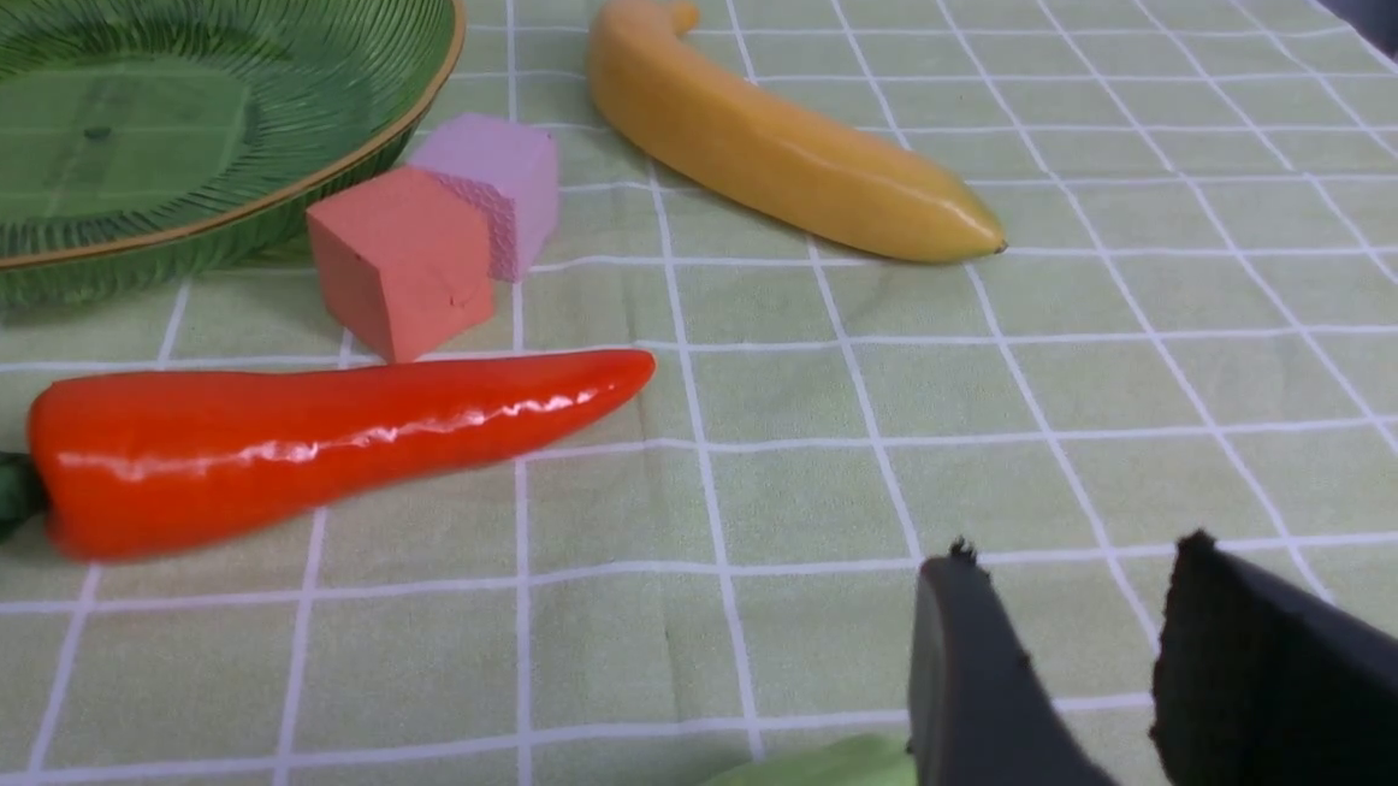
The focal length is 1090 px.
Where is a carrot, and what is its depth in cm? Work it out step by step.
Location: (187, 456)
Opposite edges: (38, 472), (561, 437)
Size in the image = sqrt((561 - 38)^2 + (472 - 437)^2) = 524 px
Physical size ≈ 11.4 cm
Distance = focal length * physical size / size in the image = 1090 * 11.4 / 524 = 23.7 cm
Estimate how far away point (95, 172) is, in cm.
36.2
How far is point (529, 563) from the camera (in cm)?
25.4
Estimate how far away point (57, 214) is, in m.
0.345
